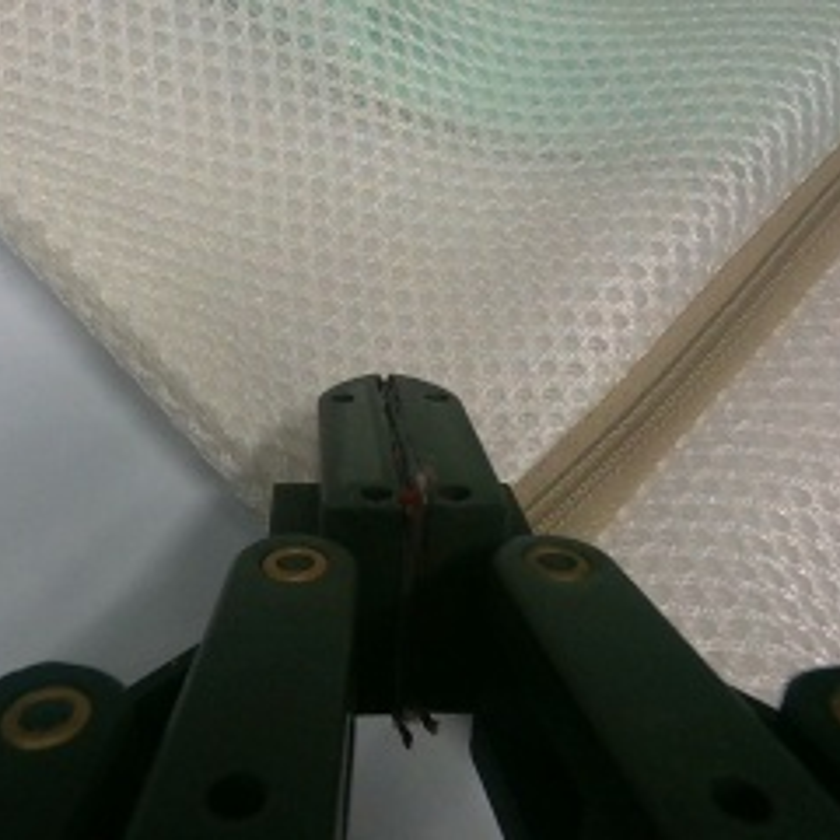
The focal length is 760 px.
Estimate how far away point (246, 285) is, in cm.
12.4
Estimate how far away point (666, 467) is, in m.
0.115
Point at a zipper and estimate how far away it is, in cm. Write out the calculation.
Pixel: (778, 264)
Endpoints: (760, 231), (813, 282)
Size in the image = √((813 − 760)² + (282 − 231)²) = 74 px
Physical size ≈ 1.3 cm
Distance from the camera = focal length × physical size / size in the image = 760 × 1.3 / 74 = 13.4 cm
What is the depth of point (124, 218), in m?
0.125
